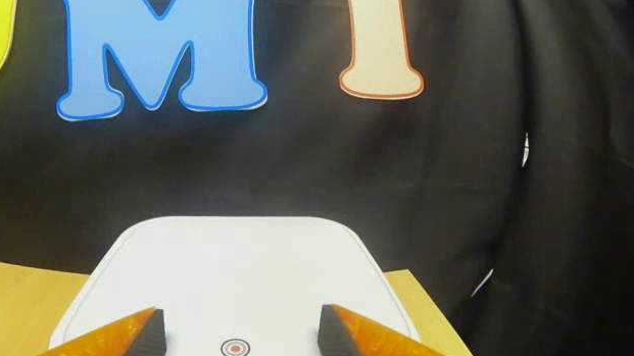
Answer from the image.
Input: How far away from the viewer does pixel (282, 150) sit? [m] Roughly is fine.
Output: Approx. 0.52 m.
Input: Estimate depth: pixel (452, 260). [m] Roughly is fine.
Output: Approx. 0.71 m.
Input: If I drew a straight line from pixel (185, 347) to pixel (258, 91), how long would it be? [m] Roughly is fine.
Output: Approx. 0.42 m.
